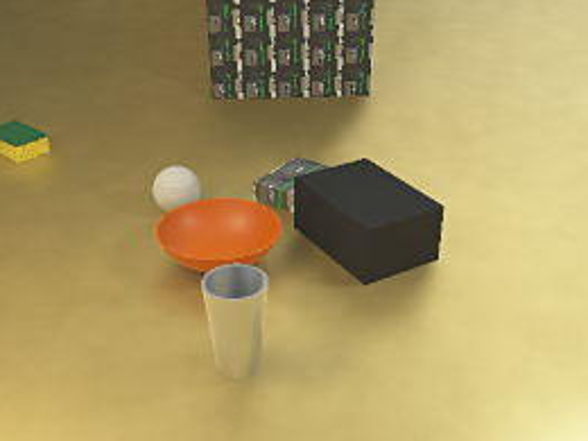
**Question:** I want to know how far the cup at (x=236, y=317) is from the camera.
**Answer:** Approximately 76.5 cm.

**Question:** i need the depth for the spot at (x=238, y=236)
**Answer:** Around 105.7 cm.

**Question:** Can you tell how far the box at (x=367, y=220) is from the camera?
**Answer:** I'd estimate 94.5 cm.

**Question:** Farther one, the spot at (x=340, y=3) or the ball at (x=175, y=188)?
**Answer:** The spot at (x=340, y=3) is further away.

